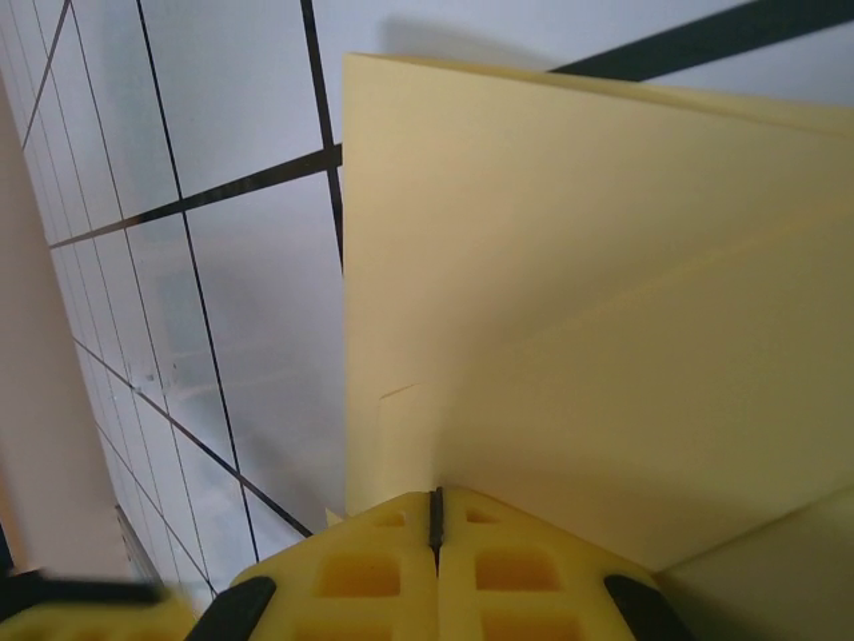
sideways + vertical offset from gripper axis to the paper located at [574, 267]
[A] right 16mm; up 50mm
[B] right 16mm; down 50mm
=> [A]
